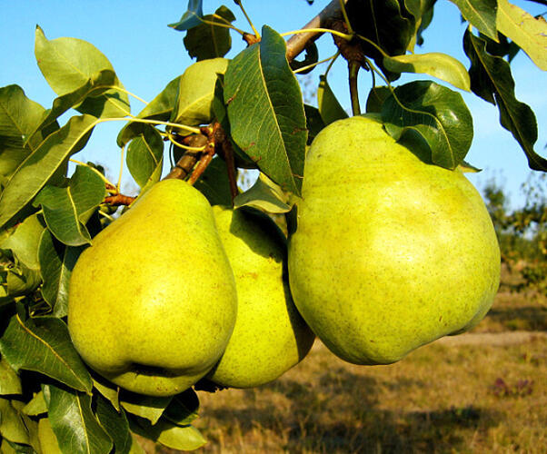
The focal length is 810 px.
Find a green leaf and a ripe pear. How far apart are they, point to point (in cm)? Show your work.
Green leaf: pixel (268, 111), depth ≈ 31.0 cm
Ripe pear: pixel (388, 247), depth ≈ 30.9 cm
Difference across the image ≈ 6.9 cm
Depth difference = 31.0 - 30.9 = 0.1 cm
Straight-line distance = √(difference across the image² + depth difference²) = √(6.9² + 0.1²) = 6.9 cm
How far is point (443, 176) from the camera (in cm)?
32.6
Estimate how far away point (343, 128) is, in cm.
34.2
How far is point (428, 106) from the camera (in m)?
0.328
